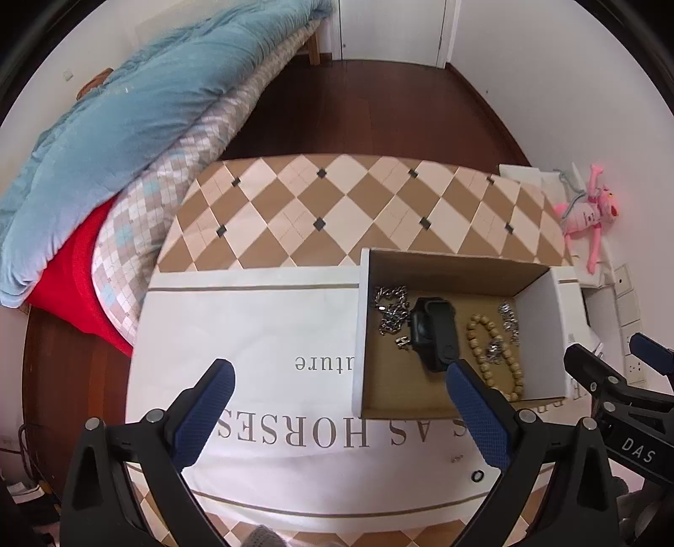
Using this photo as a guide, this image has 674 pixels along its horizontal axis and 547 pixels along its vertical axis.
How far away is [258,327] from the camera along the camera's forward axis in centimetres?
24.0

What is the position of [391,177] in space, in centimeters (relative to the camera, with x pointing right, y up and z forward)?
(6.9, 14.0, 30.9)

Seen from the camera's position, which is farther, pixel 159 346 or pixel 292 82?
pixel 292 82

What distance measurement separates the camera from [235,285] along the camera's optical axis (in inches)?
10.17

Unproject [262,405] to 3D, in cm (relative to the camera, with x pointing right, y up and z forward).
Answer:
(-6.9, -10.9, 21.0)

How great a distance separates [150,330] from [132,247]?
5.32 inches

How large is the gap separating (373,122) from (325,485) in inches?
52.43

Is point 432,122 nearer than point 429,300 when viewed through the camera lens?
No

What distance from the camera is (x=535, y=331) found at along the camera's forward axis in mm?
195

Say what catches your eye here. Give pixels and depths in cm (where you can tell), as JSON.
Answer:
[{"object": "white printed cloth", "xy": [253, 320], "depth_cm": 24.3}, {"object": "cardboard box", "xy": [455, 269], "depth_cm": 20.2}, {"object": "silver chain", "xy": [392, 309]}, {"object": "diamond-patterned counter", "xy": [320, 198], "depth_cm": 29.8}, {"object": "blue quilt", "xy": [127, 110]}]

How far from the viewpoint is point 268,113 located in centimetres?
115.1

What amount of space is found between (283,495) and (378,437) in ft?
0.346

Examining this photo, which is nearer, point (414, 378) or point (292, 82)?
point (414, 378)

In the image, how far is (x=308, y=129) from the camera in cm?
105.9

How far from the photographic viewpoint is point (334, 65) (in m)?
1.446

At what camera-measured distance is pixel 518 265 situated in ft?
0.601

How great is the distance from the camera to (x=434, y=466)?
181mm

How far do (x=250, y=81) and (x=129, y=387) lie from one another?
2.354ft
